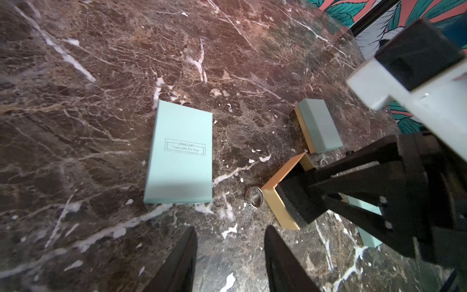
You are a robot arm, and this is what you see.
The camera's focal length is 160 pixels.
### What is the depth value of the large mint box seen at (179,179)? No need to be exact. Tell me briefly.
Along the camera's viewing axis, the large mint box seen at (179,179) is 5 in out.

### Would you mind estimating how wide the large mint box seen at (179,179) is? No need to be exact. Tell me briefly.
The large mint box seen at (179,179) is approximately 2 in in width.

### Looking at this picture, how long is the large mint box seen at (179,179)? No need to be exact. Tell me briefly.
Along its longest axis, the large mint box seen at (179,179) measures 3 in.

